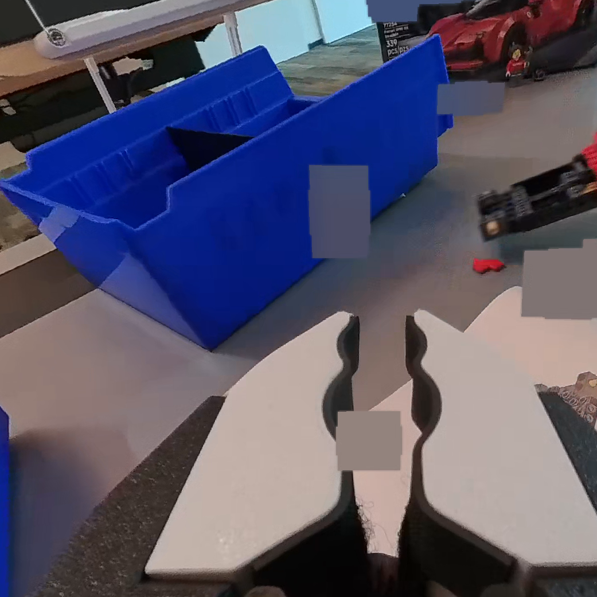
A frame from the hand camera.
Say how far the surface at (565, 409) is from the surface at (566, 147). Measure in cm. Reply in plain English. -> Looks like 39.7 centimetres.
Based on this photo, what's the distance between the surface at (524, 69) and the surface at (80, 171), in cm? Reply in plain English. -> Around 48.3 centimetres, point to point.
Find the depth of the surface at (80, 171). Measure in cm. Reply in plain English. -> Close to 42.3 centimetres.
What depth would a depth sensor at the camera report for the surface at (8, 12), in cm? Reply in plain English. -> 42.8 centimetres, roughly.
